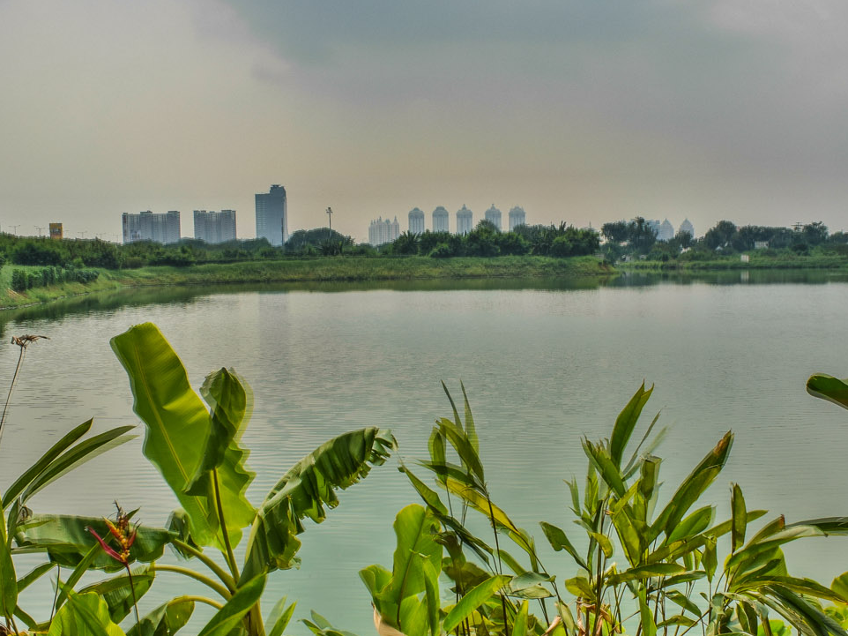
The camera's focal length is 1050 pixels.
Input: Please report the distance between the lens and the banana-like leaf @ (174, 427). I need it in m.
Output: 3.32 m
